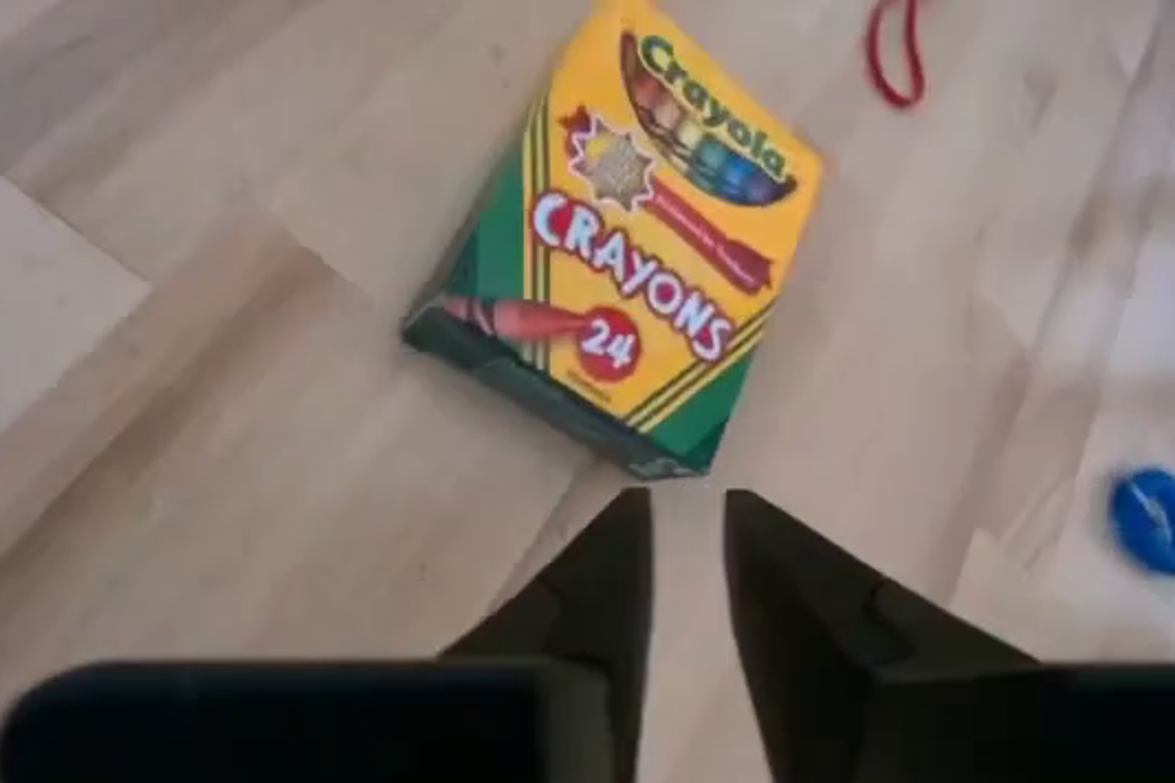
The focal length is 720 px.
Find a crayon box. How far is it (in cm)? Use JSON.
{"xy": [593, 304], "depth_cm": 15.1}
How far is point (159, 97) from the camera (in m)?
0.139
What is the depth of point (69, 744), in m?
0.036
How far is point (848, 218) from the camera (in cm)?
23.7
